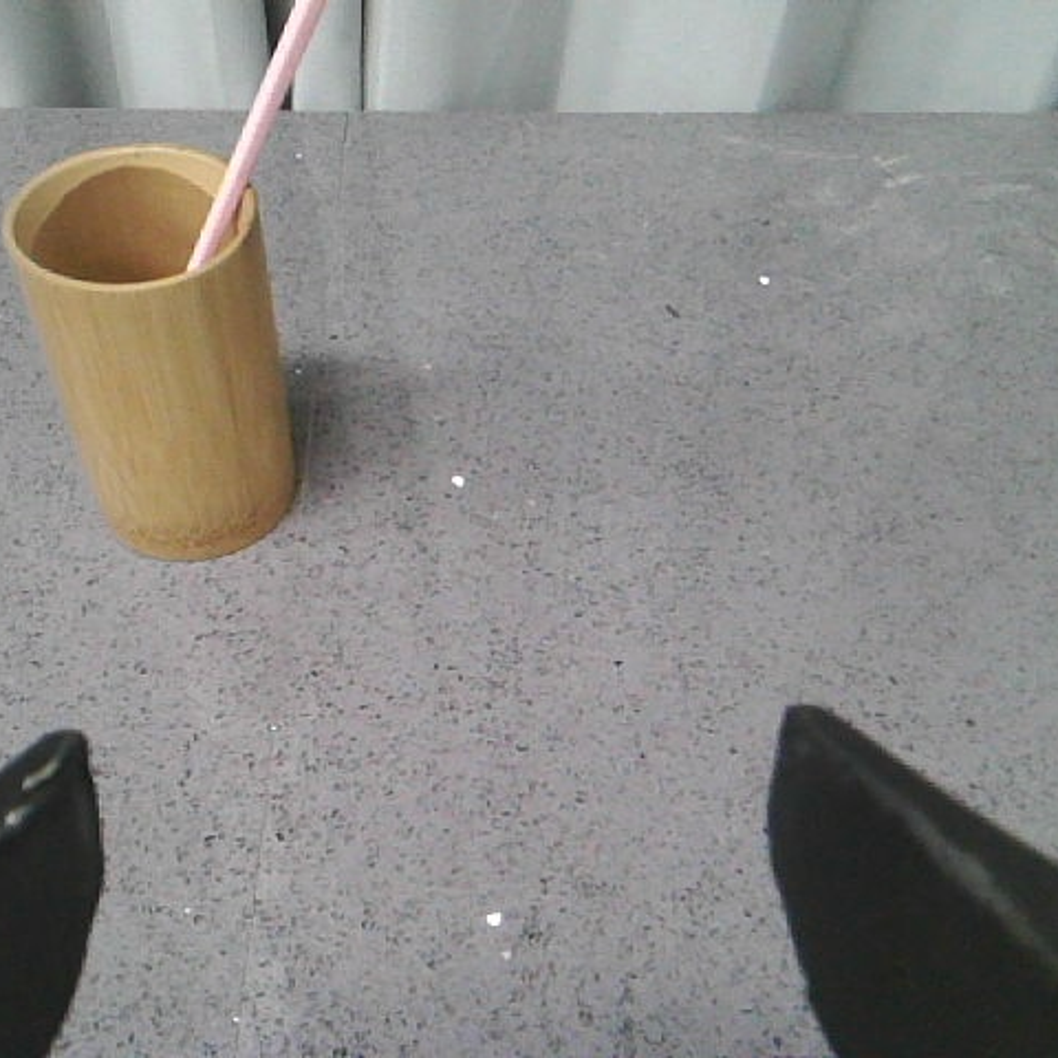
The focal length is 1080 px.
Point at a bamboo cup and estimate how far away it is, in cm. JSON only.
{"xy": [162, 351], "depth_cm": 33.1}
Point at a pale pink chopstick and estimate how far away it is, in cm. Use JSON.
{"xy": [254, 122], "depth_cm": 33.7}
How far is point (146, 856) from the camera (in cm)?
33.3
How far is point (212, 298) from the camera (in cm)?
32.5
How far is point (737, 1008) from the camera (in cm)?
30.5
